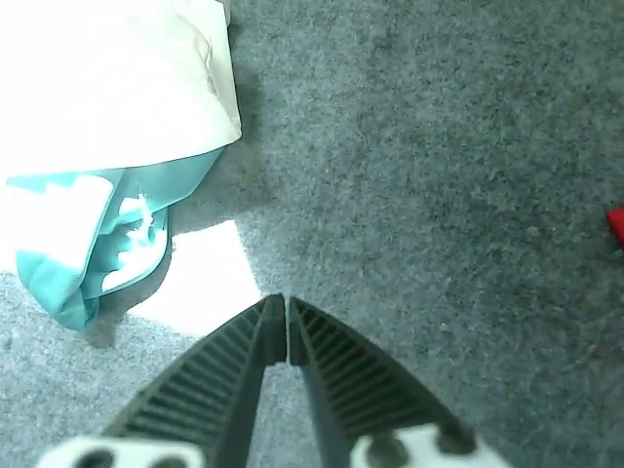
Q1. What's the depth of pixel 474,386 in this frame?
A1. 273 mm.

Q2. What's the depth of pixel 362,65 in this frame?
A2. 285 mm.

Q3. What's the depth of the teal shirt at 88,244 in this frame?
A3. 253 mm.

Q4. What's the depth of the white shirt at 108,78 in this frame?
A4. 216 mm.

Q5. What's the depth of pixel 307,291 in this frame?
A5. 282 mm.

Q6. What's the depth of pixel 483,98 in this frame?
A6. 280 mm.

